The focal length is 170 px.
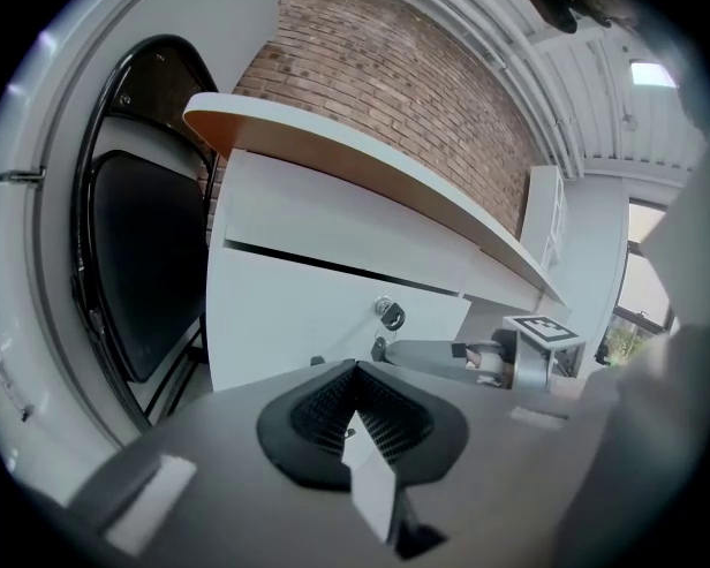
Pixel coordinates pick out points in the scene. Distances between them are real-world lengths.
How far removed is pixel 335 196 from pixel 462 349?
0.17 metres

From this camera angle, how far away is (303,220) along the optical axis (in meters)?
0.15

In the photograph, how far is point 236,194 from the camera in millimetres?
123

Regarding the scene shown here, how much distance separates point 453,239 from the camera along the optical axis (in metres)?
0.21

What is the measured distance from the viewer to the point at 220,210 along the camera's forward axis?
12.3 cm

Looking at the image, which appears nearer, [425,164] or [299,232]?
[299,232]

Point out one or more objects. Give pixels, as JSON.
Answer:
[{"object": "keyed lock", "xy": [391, 316]}]

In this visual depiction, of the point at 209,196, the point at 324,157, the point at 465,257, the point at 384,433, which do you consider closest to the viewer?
the point at 384,433

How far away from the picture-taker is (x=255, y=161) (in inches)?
4.63

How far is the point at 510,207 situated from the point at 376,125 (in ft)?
4.34

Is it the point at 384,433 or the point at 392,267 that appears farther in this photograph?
the point at 392,267

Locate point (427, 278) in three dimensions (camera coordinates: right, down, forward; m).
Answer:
(0.093, -0.007, 0.215)

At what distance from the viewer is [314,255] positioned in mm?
162

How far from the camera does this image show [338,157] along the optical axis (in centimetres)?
10.5

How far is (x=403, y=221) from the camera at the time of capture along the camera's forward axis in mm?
177

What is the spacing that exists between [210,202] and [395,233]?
674 millimetres

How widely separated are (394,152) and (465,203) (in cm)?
7.5

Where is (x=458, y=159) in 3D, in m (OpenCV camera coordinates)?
(0.603, -0.726, 0.795)
